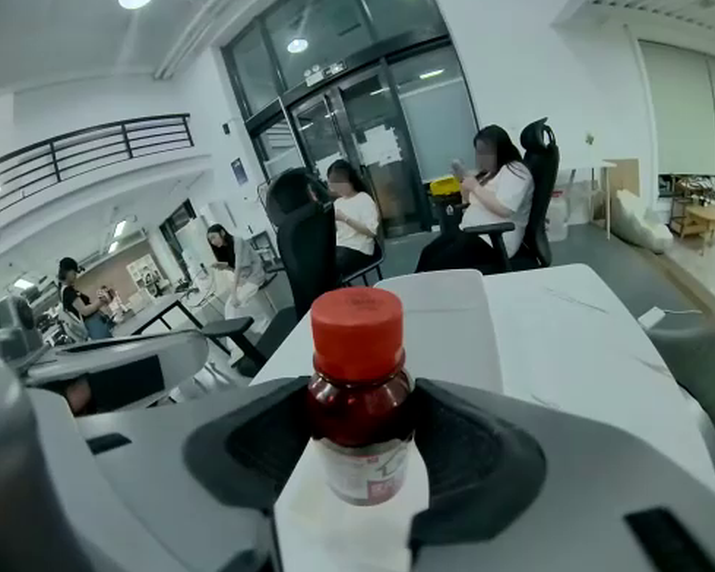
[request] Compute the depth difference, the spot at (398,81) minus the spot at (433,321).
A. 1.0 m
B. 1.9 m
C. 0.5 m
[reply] B
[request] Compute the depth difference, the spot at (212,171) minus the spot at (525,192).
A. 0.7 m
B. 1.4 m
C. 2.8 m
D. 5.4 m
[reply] C
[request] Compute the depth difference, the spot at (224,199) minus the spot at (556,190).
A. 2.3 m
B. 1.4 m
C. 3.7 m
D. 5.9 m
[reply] A
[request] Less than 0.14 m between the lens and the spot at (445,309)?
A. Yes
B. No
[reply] B
